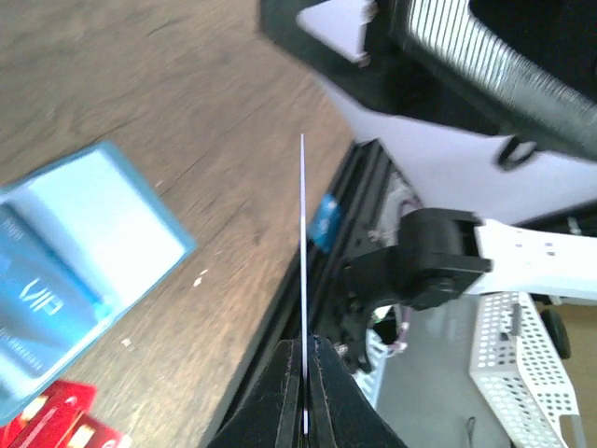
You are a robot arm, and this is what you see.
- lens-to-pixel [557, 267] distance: 32.6 cm
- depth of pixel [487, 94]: 8.5 cm
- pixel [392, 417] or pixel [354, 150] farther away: pixel [354, 150]
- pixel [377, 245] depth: 50.1 cm
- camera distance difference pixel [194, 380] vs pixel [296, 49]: 13.7 cm
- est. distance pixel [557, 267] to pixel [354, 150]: 33.6 cm
